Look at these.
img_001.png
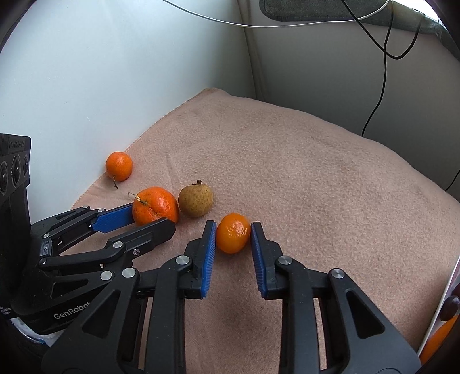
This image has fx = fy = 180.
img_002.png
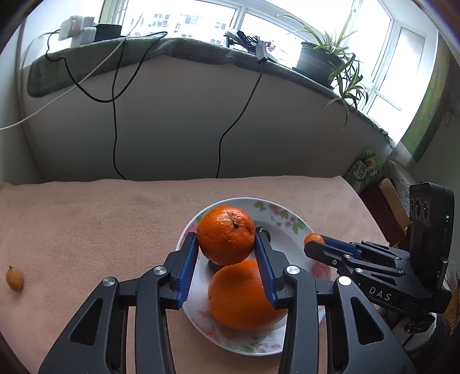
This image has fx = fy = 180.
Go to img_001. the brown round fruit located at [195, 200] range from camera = 13.2 cm.
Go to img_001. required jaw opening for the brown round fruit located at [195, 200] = 3.0 cm.
